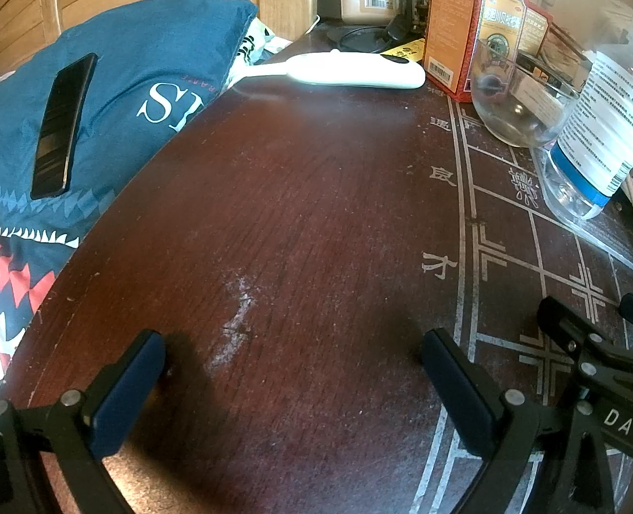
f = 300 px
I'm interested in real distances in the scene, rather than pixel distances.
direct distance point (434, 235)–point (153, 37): 330 mm.
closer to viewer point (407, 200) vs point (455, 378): Point (455, 378).
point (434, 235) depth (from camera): 163 mm.
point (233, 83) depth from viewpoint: 264 mm.
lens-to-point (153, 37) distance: 219 mm.
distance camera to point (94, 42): 192 mm.
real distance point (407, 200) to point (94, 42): 355 mm.
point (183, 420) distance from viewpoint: 100 mm.
